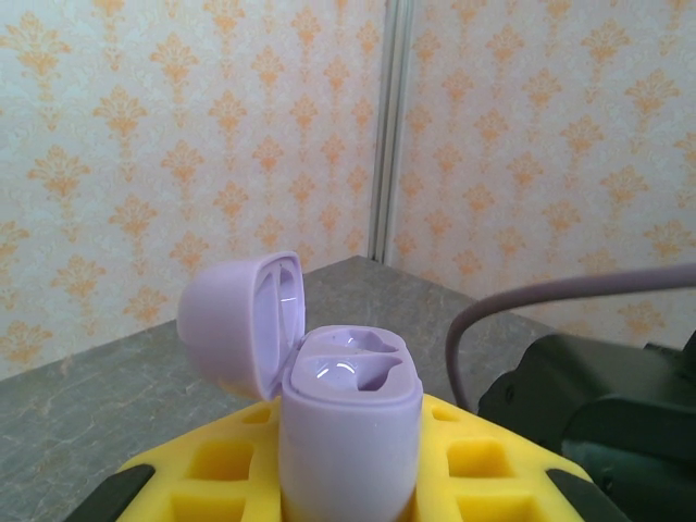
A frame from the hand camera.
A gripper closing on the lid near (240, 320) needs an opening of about 0.021 metres.
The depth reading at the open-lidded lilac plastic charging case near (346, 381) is 0.067 metres.
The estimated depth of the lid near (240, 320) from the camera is 0.061 metres.
